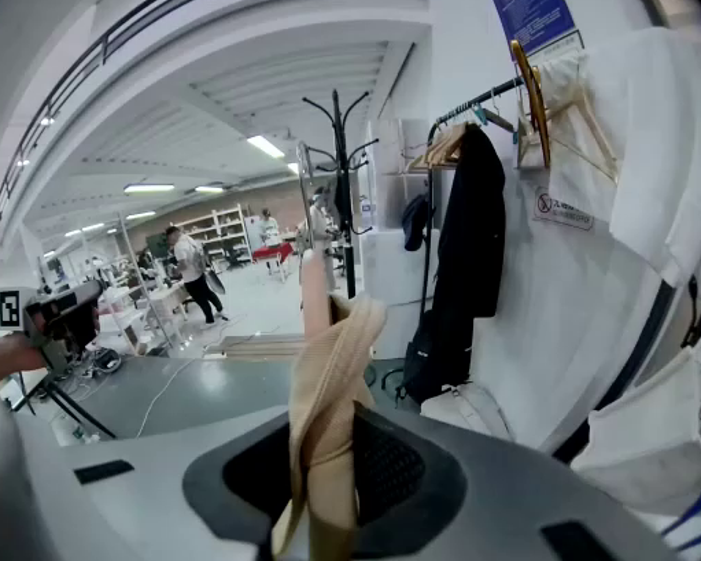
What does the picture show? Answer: A fisheye view from a gripper of a bright white workshop, with a clothes rack on the right and people among shelves and tables in the background.
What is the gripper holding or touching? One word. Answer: Fabric
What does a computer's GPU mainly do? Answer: Processes graphics and parallel calculations
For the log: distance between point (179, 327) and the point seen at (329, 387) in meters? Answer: It's about 4.03 m.
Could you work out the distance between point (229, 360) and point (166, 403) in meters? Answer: Approximately 0.70 m.
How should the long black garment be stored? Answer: Hang it on a hanger
